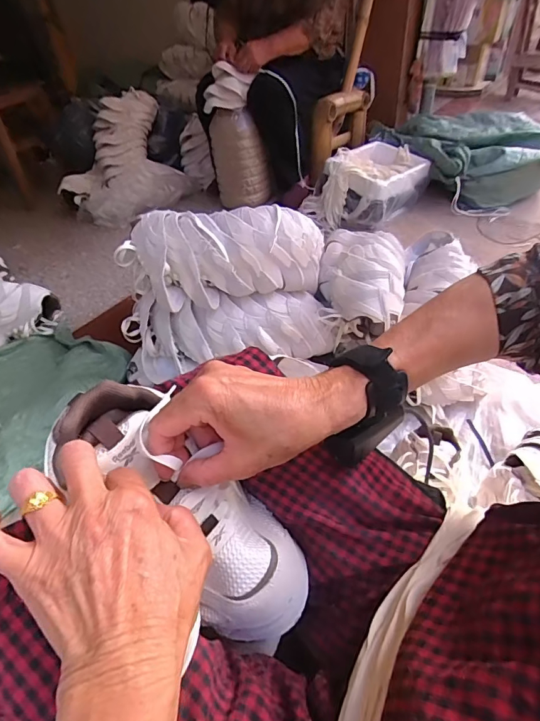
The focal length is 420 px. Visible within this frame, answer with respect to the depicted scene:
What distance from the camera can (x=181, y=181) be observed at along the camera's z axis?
62.15 inches

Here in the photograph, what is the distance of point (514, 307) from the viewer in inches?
12.30

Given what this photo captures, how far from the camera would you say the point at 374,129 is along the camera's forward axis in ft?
5.514

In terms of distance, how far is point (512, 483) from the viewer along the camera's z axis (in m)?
0.681

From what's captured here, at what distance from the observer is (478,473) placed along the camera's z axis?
2.693ft

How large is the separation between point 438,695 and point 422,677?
0.015 metres

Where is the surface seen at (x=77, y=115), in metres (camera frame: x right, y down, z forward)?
(-0.737, -0.941, 1.604)

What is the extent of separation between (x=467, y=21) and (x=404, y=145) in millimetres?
874

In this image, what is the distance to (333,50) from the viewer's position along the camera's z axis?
1461 mm

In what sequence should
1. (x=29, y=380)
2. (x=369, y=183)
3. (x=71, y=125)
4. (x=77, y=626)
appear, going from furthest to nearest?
(x=71, y=125), (x=369, y=183), (x=29, y=380), (x=77, y=626)

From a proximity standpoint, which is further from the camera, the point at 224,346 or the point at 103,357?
the point at 103,357

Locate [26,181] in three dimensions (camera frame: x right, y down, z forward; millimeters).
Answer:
(-967, -710, 1660)

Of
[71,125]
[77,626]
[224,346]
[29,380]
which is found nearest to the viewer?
[77,626]

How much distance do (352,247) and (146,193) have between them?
100.9cm

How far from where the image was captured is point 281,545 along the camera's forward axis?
337 mm

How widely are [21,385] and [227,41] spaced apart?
1.258 metres

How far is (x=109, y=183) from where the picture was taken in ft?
4.880

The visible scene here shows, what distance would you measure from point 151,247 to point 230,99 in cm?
87.5

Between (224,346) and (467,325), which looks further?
(224,346)

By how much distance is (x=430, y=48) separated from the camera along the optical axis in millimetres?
1737

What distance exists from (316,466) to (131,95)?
1.632 metres

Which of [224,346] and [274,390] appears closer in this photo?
[274,390]

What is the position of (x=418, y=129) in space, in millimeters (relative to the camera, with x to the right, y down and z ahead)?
(573, -892, 1615)
